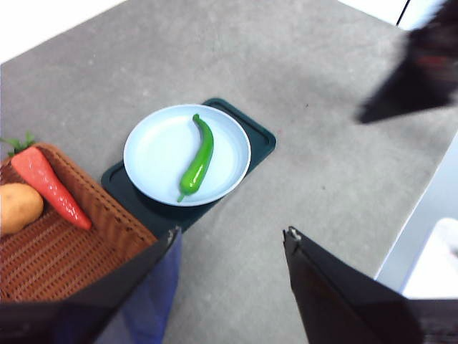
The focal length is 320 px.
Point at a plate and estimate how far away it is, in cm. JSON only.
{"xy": [162, 145], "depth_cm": 55.5}
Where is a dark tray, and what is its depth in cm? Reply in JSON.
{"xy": [159, 218], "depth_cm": 47.8}
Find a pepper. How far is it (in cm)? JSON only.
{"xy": [191, 180], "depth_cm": 49.5}
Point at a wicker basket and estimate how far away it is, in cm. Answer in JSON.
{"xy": [51, 258], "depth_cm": 43.2}
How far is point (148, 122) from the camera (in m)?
0.564
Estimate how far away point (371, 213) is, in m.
0.500
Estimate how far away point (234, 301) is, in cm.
42.1
